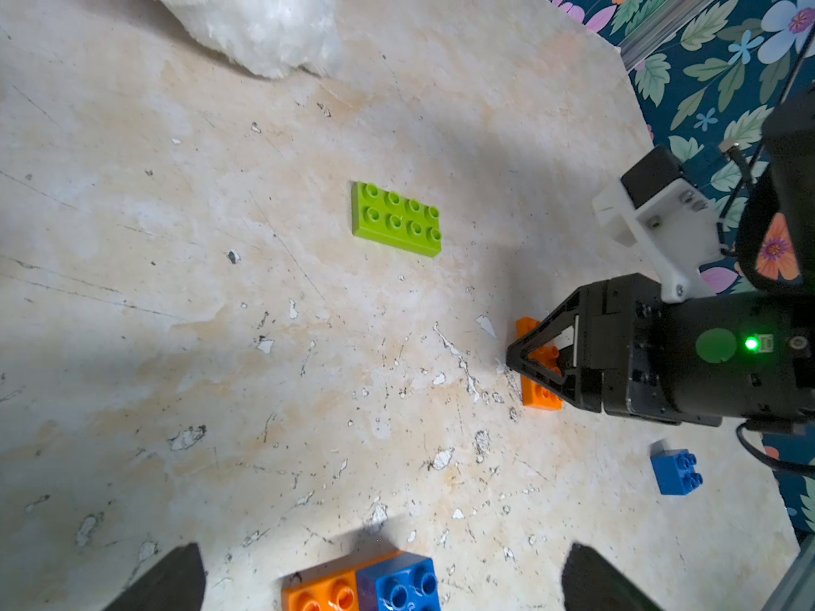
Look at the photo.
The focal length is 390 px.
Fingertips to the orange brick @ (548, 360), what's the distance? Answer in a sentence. Distance from the claw tips to the orange brick @ (548, 360) is estimated at 201 millimeters.
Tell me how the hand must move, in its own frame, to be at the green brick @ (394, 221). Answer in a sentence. Shift 4 millimeters to the right, 44 millimeters up and 194 millimeters forward.
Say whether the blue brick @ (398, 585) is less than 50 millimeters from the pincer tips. no
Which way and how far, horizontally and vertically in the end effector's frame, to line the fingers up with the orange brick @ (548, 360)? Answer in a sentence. The gripper should go 108 millimeters to the right and 37 millimeters down.
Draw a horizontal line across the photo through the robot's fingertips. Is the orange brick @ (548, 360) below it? No.
